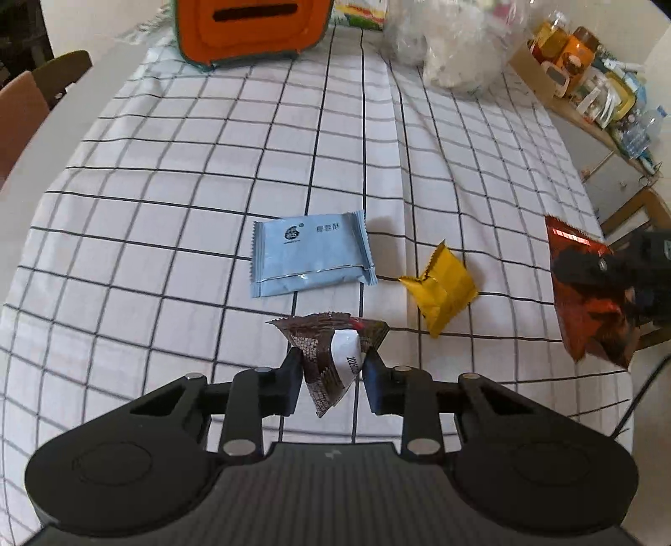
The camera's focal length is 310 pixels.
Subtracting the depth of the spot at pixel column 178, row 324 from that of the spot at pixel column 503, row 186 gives 12 cm.
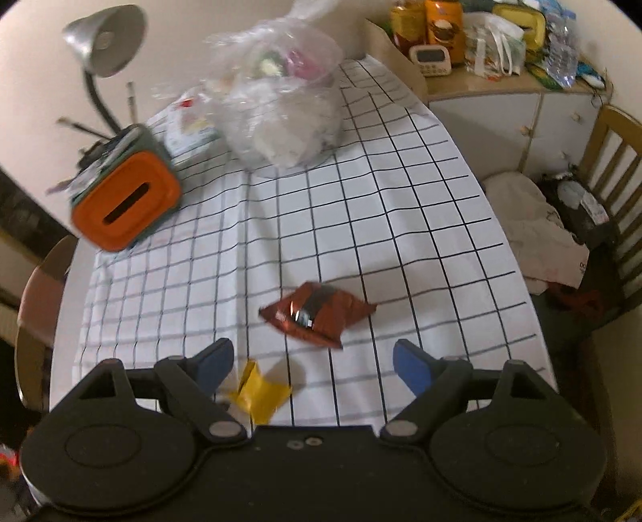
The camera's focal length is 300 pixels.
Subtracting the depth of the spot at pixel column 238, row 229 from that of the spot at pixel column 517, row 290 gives -13 cm.
